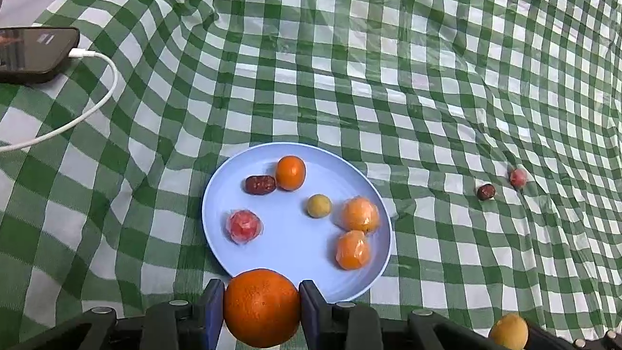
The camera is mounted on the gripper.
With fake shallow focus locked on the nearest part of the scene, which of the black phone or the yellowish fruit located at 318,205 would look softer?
The yellowish fruit.
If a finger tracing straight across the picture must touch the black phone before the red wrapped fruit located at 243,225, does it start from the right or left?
Left.
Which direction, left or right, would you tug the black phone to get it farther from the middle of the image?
Left.
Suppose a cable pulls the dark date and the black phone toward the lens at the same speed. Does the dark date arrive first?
No.
